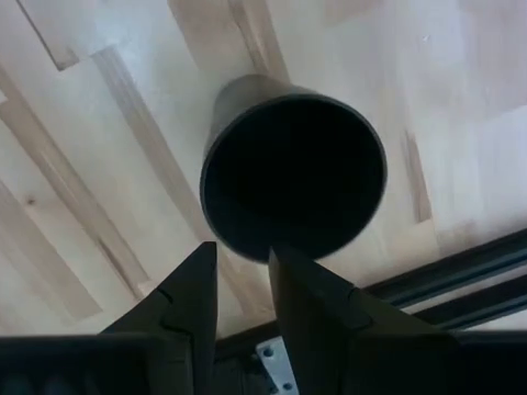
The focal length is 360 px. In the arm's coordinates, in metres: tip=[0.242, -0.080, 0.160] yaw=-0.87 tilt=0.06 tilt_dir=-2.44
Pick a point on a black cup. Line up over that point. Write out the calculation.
Black cup: pixel (293, 177)
Going straight down, the gripper lands at: (233, 130)
Error right in the picture ≈ 0.040 m
Error up in the picture ≈ -0.023 m
Picture right, in the arm's axes = (cos(yaw), sin(yaw)) = (cos(-0.87), sin(-0.87)) = (0.645, -0.764)
Picture up, in the arm's axes = (-sin(yaw), cos(yaw)) = (0.764, 0.645)
Move = error right × picture right + error up × picture up = 0.040 × (0.645, -0.764) + (-0.023) × (0.764, 0.645) = (0.008, -0.045) m
Target = tip + move = (0.242, -0.080) + (0.008, -0.045) = (0.250, -0.125) m
Length of the move = √(0.008² + (-0.045)²) = 0.046 m
Already lined up (within 0.02 m)? 0.046 ≥ 0.02, so no
